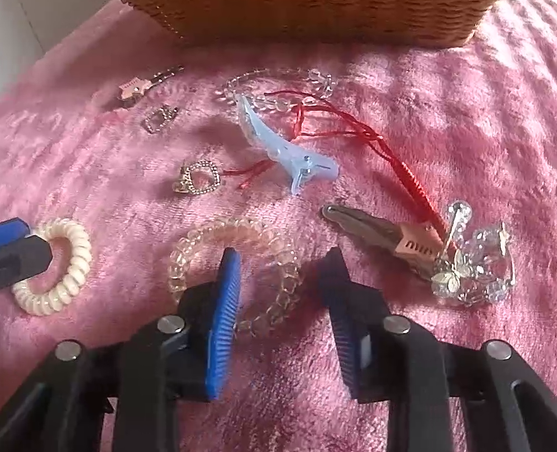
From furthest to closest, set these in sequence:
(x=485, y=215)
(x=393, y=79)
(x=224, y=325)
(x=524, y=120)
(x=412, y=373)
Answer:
(x=393, y=79) > (x=524, y=120) > (x=485, y=215) > (x=224, y=325) > (x=412, y=373)

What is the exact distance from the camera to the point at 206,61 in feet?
0.75

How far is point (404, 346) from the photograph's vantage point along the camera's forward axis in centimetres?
7.4

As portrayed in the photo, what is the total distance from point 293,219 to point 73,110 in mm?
206

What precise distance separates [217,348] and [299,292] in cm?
5.1

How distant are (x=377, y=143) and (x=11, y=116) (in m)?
0.33

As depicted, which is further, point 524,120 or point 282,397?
point 524,120

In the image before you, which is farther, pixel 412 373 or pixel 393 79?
pixel 393 79

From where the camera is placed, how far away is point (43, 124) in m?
0.22

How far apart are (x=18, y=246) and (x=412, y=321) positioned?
0.523 ft

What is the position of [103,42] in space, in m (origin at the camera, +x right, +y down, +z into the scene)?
(-0.193, -0.192, 0.300)

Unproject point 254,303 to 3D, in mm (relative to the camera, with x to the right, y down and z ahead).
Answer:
(-9, 29, 125)

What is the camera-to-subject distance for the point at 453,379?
69 mm

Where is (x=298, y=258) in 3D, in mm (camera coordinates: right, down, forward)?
(7, 12, 132)

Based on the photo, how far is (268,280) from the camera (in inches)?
5.08

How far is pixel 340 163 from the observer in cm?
15.5

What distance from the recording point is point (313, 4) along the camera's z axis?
0.601 ft

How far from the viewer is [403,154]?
153mm

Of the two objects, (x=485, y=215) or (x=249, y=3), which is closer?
(x=485, y=215)

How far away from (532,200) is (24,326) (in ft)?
0.80

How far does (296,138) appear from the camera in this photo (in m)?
0.17

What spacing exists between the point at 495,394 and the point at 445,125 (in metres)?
0.14

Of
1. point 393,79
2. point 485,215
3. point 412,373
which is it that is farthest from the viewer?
point 393,79
